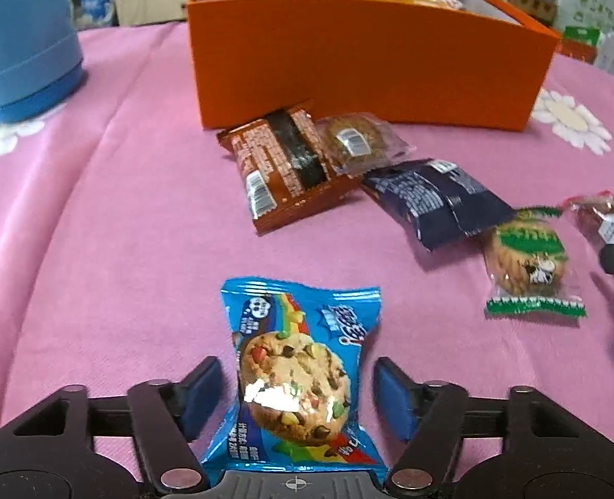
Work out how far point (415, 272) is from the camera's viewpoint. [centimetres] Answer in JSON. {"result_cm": 20.0}
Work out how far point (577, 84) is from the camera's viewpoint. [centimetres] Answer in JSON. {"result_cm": 43.2}
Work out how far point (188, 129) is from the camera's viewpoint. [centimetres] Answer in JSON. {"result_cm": 28.0}
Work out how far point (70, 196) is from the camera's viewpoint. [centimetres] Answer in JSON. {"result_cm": 23.1}
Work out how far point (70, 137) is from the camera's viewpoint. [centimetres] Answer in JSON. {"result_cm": 27.6}
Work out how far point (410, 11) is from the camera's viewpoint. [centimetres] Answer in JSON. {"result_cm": 21.8}
